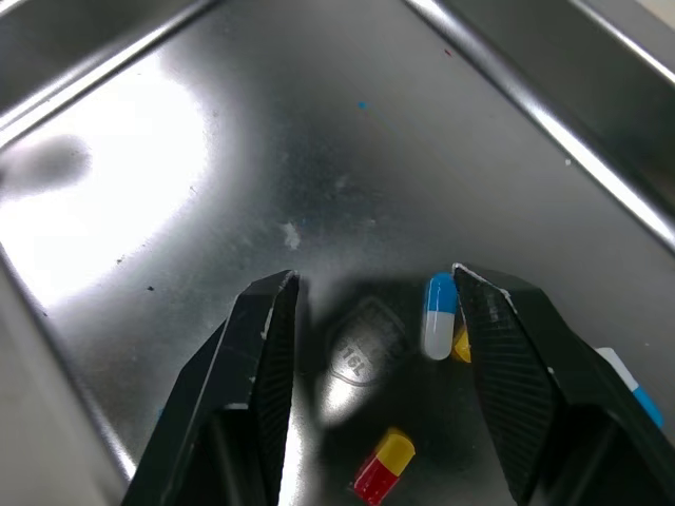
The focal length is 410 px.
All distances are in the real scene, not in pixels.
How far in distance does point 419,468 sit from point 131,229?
0.104m

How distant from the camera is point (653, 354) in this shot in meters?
0.106

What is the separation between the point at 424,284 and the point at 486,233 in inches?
0.92

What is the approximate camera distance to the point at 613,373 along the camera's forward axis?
61 mm

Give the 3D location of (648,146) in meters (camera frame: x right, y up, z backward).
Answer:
(0.083, 0.029, -0.109)

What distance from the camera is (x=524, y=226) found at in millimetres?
117

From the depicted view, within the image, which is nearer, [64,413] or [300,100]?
[64,413]

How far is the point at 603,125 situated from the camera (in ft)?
0.374

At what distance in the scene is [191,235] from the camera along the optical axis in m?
0.120

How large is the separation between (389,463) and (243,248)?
69 millimetres

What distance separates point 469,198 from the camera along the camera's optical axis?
0.392 feet

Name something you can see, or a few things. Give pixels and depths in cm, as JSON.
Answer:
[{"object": "red-yellow capsule", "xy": [382, 464], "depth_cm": 10.1}, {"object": "blue-white capsule", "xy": [439, 317], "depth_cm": 11.0}]

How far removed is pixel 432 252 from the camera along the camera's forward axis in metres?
0.116

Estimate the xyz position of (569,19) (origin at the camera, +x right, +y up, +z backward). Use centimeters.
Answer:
(6.4, 6.5, -11.3)

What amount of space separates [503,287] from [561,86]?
7.4cm

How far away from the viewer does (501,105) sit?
127 millimetres

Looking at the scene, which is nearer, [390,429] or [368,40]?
[390,429]
